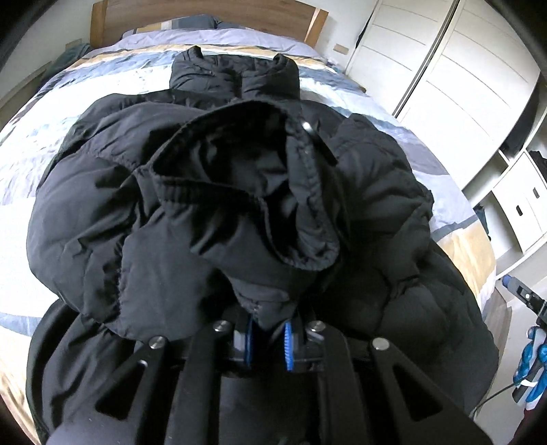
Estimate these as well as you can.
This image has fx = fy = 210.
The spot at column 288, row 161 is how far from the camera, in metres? 0.085 m
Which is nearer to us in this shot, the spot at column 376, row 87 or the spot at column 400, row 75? The spot at column 400, row 75
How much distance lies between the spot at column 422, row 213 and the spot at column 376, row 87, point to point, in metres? 1.919 m
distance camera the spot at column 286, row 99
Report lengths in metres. 0.348 m
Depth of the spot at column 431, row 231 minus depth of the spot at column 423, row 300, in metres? 0.172 m
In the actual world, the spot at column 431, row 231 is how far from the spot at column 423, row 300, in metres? 0.250 m
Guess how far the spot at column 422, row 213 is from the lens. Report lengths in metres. 0.179 m
